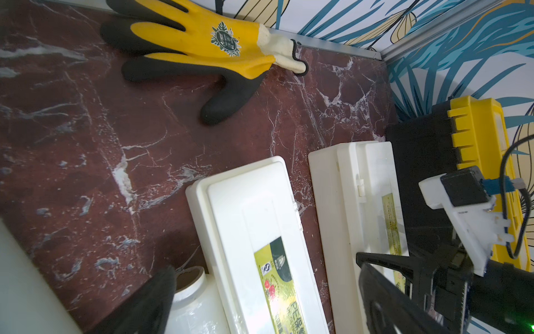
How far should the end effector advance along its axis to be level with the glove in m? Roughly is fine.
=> 0.18 m
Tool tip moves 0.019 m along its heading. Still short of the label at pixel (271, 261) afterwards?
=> Yes
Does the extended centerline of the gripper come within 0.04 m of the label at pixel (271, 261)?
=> No
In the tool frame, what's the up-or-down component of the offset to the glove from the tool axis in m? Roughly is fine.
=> Up by 0.11 m
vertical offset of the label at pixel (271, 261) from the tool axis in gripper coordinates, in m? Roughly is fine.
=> Down by 0.05 m
